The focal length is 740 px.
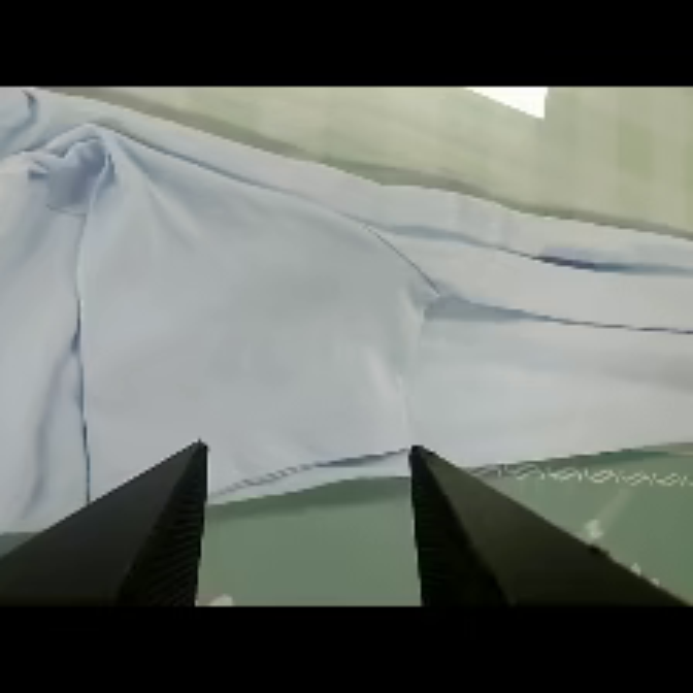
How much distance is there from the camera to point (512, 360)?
44.8 cm

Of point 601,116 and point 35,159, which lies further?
point 601,116

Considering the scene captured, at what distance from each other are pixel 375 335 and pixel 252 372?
76 mm

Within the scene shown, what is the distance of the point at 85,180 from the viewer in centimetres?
32.7

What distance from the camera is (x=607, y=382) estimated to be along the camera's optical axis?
0.49 meters

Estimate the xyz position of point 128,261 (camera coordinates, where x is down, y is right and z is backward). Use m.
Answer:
(-0.044, -0.088, -0.335)

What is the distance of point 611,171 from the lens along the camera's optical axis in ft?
1.69

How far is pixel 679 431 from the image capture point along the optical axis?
1.713ft

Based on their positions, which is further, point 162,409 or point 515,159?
point 515,159

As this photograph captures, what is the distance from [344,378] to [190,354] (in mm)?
85

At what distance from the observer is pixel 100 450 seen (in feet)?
1.05

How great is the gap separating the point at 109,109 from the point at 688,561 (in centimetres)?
46.4

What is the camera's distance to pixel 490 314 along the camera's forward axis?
443 mm

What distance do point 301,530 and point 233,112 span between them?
21.0cm

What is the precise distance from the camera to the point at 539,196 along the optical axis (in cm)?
47.6

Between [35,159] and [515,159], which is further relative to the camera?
[515,159]

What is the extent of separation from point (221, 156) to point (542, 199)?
0.22m

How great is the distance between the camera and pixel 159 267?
1.122 feet

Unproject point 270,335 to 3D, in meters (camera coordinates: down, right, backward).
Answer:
(-0.011, -0.026, -0.368)

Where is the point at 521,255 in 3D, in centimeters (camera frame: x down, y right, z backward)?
(-6.4, 12.3, -46.2)

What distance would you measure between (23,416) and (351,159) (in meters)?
0.21
